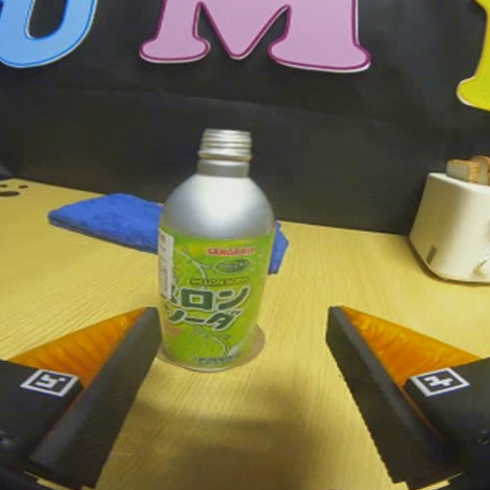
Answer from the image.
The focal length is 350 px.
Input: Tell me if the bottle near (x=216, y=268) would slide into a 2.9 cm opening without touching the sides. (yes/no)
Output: No
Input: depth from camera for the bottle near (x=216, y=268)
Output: 17.9 cm
